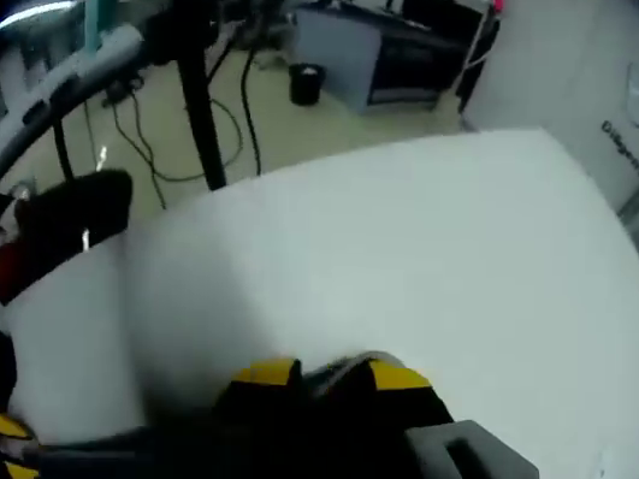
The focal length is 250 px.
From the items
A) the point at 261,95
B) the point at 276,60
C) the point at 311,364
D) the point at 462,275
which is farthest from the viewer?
the point at 276,60

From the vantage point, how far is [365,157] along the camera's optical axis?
0.234 m

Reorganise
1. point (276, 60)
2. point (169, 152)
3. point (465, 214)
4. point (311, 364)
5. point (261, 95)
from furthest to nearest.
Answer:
point (276, 60) > point (261, 95) > point (169, 152) > point (465, 214) > point (311, 364)

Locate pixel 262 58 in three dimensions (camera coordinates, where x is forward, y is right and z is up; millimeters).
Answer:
(2510, -705, 2239)

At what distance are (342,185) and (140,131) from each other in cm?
186.2

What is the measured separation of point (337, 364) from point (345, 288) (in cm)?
4.8

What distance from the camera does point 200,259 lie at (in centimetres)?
15.7

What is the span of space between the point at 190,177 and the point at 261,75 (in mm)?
1715

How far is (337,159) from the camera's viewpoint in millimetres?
227

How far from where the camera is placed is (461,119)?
1.948 metres

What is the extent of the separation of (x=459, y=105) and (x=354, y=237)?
245.7cm

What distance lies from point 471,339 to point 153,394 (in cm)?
20.5

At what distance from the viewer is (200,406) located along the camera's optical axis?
10.6 cm

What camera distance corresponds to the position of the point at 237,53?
2683mm

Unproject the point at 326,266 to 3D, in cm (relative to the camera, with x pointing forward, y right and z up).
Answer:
(16.4, 0.5, -1.8)

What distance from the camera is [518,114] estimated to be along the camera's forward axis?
1.489 m

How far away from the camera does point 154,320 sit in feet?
0.424

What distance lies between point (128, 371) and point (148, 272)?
0.069 m

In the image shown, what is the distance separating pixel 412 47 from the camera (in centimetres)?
135.5

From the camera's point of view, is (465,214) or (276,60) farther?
(276,60)

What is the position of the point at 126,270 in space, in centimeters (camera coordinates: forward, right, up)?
(14.4, -13.9, -2.1)

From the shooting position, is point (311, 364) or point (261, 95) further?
point (261, 95)
